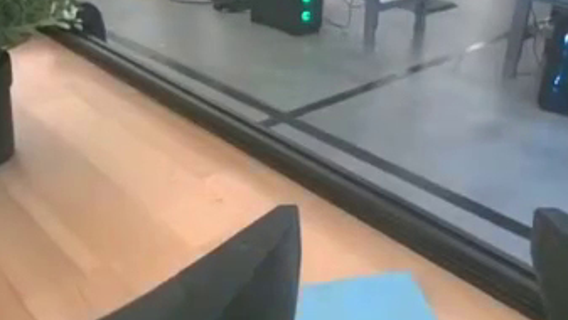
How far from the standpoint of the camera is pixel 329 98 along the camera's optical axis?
8.514ft

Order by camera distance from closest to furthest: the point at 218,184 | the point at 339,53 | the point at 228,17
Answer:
the point at 218,184, the point at 339,53, the point at 228,17

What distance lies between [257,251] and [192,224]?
29.9cm

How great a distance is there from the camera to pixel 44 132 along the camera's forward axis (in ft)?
1.660

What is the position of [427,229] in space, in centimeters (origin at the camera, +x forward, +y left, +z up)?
(33.3, -9.0, -4.4)

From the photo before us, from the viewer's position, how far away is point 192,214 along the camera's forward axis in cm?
38.6

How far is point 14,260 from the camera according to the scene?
35.7cm

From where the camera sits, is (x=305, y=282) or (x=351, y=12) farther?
(x=351, y=12)

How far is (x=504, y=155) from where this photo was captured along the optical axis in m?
2.105

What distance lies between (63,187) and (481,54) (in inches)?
116.64

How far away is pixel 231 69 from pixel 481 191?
1.518 metres

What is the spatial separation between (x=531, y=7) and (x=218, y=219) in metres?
2.730

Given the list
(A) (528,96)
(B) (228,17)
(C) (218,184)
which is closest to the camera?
(C) (218,184)

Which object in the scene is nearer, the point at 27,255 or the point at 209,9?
the point at 27,255

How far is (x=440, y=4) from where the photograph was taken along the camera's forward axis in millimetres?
3597

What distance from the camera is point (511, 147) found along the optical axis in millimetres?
2155

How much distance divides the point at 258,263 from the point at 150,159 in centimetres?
39.2

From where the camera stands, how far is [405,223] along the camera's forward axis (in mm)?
346

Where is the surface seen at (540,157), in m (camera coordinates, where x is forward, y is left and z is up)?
(2.083, -1.032, 0.009)

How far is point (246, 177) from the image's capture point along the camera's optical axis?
1.412 ft

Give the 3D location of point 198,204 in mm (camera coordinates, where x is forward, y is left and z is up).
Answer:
(399, 59, -32)

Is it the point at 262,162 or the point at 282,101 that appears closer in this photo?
the point at 262,162

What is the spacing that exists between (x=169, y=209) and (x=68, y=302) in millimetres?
94
